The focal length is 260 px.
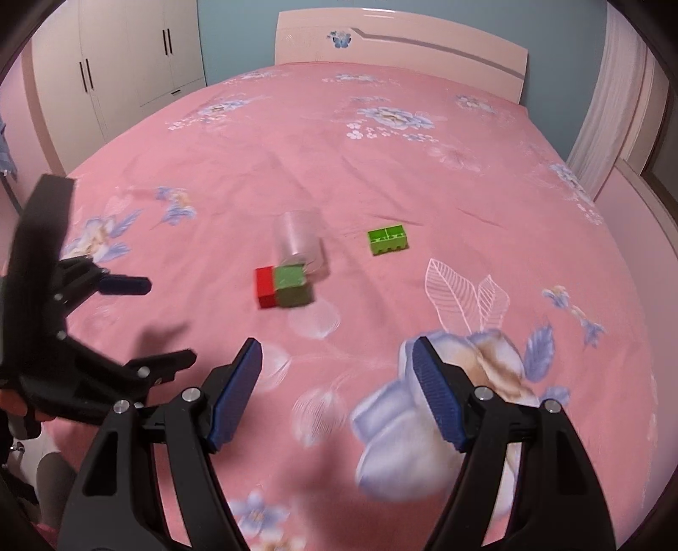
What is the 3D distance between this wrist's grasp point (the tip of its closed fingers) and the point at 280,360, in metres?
0.105

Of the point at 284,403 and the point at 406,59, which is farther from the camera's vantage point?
the point at 406,59

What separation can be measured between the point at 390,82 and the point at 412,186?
1015 millimetres

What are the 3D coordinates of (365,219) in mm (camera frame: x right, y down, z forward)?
(38, -75, 330)

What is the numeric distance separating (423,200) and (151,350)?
40.1 cm

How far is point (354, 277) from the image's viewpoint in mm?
273

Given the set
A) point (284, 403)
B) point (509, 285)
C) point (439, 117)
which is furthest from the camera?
point (439, 117)

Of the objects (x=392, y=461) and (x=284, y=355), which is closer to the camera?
(x=392, y=461)

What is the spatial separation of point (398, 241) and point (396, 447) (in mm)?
214

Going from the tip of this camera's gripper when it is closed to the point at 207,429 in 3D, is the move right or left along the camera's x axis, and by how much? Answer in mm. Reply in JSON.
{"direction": "left", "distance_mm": 41}

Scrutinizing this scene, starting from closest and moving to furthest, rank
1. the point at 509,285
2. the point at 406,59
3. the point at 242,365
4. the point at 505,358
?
the point at 242,365, the point at 505,358, the point at 509,285, the point at 406,59

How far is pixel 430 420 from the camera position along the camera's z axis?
18.2 centimetres

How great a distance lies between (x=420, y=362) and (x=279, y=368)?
139 mm

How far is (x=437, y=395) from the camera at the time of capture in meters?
0.087

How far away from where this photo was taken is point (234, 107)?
710mm

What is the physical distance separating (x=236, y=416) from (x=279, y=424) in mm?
117

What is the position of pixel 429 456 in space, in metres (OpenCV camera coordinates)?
(0.074, 0.143, 0.162)

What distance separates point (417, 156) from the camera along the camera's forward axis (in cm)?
45.5

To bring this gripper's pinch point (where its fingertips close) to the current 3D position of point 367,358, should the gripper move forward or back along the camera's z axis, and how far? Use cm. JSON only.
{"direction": "forward", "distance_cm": 8.7}

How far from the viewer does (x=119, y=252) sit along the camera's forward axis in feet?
0.942

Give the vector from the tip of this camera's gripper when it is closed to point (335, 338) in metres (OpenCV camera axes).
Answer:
(-0.002, 0.017, 0.100)

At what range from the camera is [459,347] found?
0.221 m

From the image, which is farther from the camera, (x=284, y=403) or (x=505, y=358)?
(x=505, y=358)

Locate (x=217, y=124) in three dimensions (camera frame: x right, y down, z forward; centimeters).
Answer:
(-33.7, -43.2, 58.7)

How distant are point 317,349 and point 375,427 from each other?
0.275 feet

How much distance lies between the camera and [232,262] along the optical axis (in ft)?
0.934

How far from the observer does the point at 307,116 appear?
590 mm
